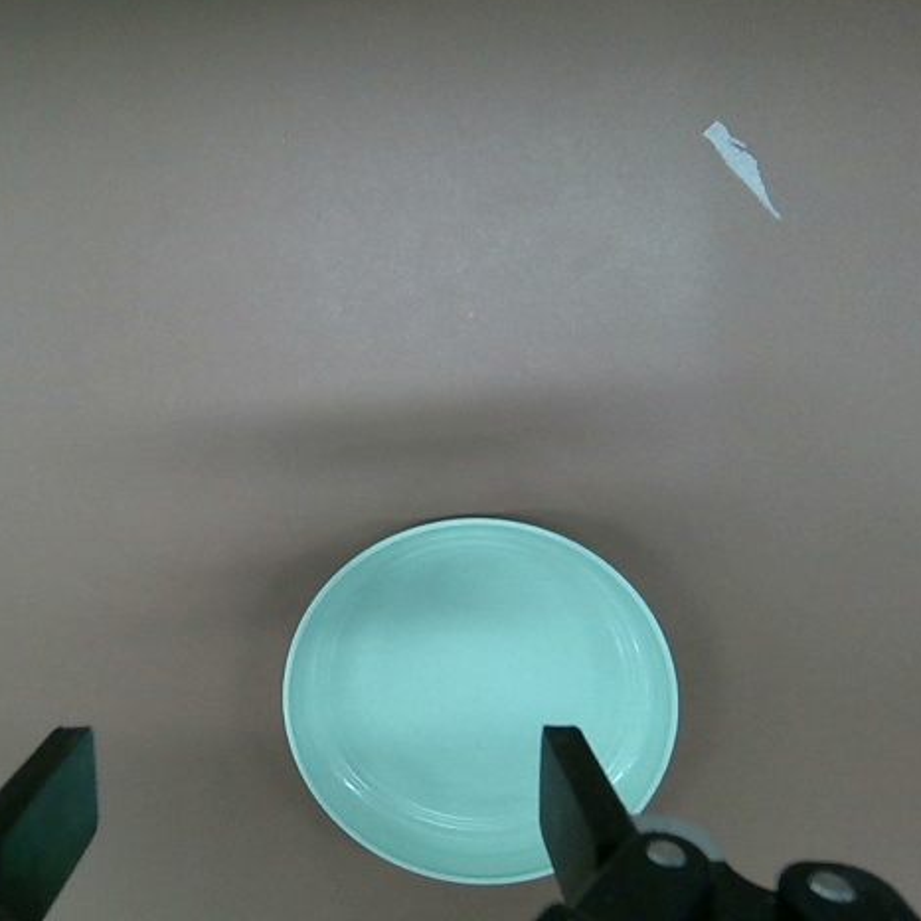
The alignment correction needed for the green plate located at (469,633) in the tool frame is 6.3 centimetres to the right and 5.2 centimetres down.
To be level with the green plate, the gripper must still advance 23.3 centimetres.
